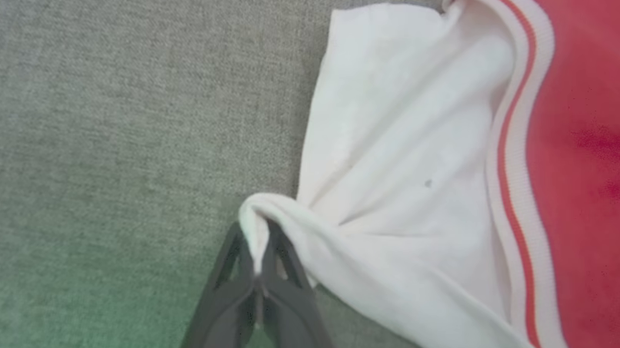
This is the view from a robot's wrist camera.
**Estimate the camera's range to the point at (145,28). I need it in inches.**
Somewhere near 4.8 in.

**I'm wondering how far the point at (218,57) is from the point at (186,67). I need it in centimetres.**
Around 1.2 cm, point to point.

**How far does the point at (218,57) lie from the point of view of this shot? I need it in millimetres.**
127 mm from the camera.

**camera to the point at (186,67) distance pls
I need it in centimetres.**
Depth: 12.2 cm.

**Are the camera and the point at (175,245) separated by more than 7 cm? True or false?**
true

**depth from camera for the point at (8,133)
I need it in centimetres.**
About 10.1 cm.

